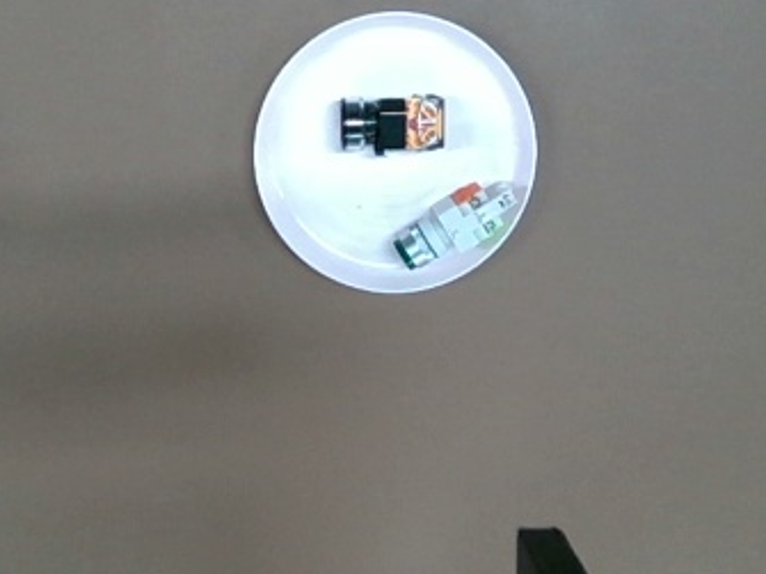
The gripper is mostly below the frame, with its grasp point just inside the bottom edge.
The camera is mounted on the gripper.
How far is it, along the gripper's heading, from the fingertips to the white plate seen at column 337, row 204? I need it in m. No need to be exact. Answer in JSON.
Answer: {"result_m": 0.44}
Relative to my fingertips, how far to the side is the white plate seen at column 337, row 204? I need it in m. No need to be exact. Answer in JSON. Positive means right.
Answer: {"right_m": 0.03}
